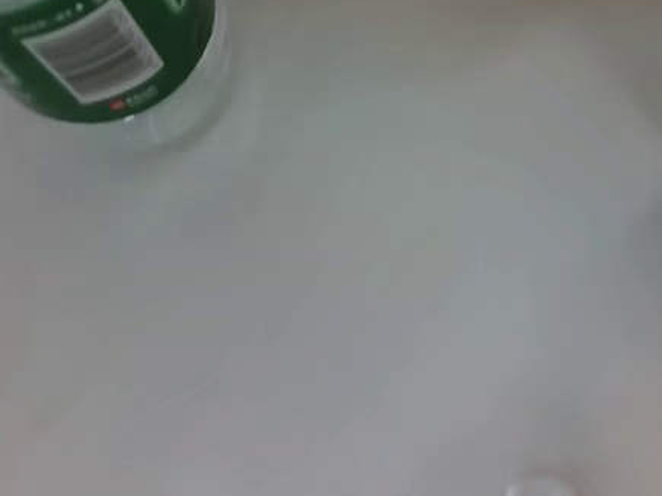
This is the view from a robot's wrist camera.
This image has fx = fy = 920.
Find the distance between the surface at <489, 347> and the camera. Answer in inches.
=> 8.9 inches
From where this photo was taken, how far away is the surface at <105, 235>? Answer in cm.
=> 24.6 centimeters
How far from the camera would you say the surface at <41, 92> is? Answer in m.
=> 0.205 meters
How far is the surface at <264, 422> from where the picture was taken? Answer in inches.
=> 8.9 inches
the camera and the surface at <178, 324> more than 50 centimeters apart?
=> Nope
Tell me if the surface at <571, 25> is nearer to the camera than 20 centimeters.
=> Nope
